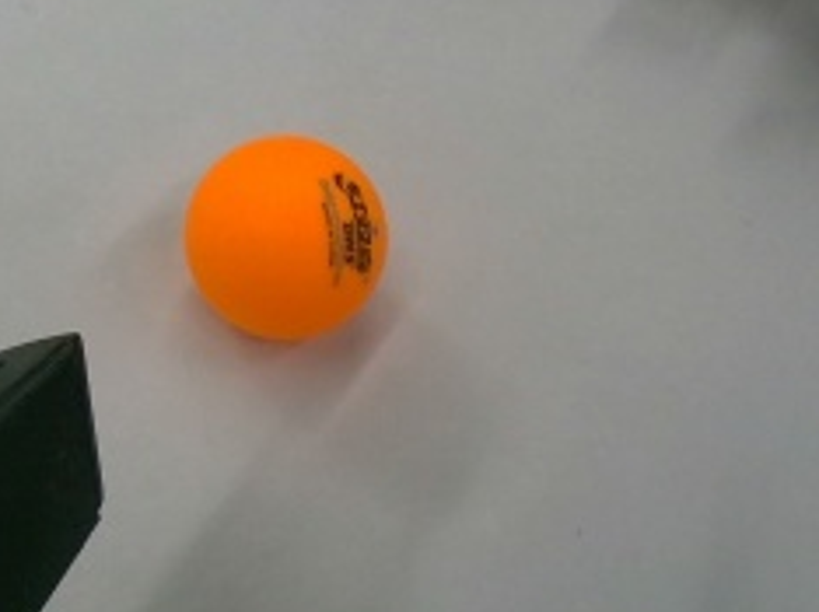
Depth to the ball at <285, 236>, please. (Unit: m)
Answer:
Its depth is about 0.136 m.
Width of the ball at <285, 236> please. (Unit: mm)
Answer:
That'd be about 39 mm.
